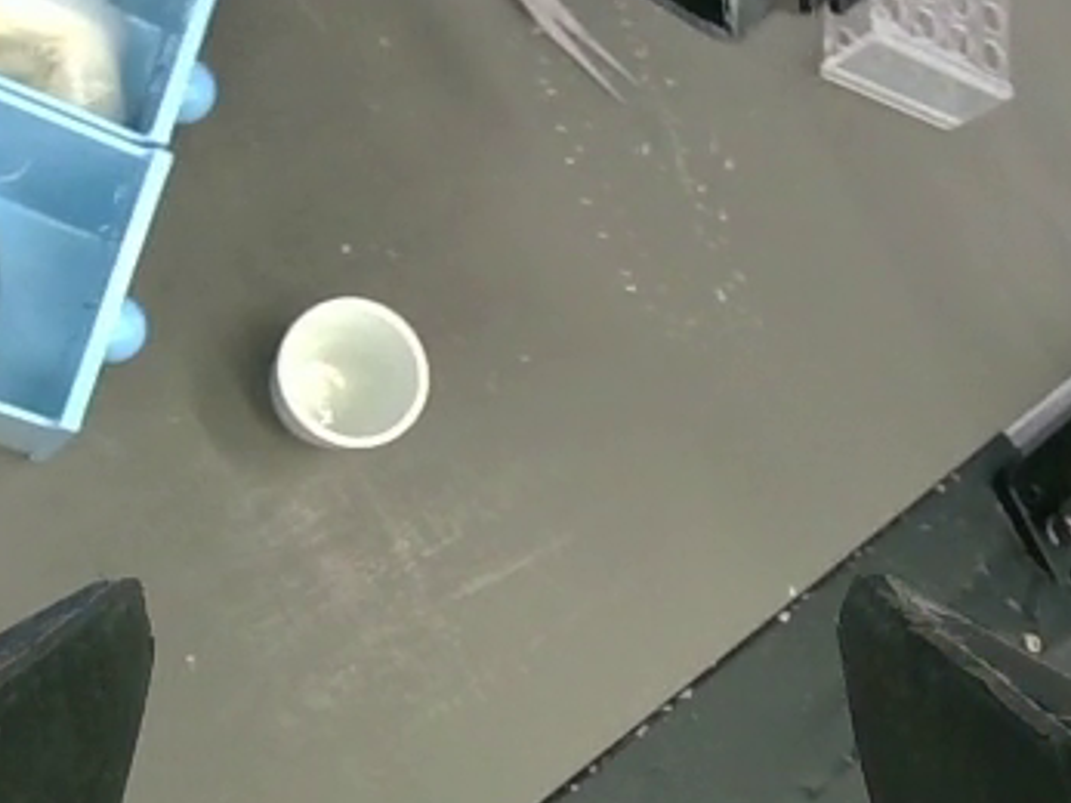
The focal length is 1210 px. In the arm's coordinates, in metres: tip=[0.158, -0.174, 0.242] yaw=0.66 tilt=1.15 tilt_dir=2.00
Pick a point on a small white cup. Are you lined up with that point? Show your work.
Small white cup: pixel (353, 372)
Going straight down, the gripper lands at: (146, 677)
Offset right in the picture ~ 0.056 m
Offset up in the picture ~ 0.095 m
Picture right, in the arm's axes = (cos(yaw), sin(yaw)) = (cos(0.66), sin(0.66)) = (0.790, 0.613)
Picture up, in the arm's axes = (-sin(yaw), cos(yaw)) = (-0.613, 0.790)
Move = offset right * picture right + offset up * picture up = 0.056 * (0.790, 0.613) + 0.095 * (-0.613, 0.790) = (-0.014, 0.109) m
Target = tip + move = (0.158, -0.174) + (-0.014, 0.109) = (0.144, -0.065) m
Length of the move = sqrt((-0.014)**2 + 0.109**2) = 0.110 m
Lined up (within 0.02 m)? 0.110 >= 0.02, so no
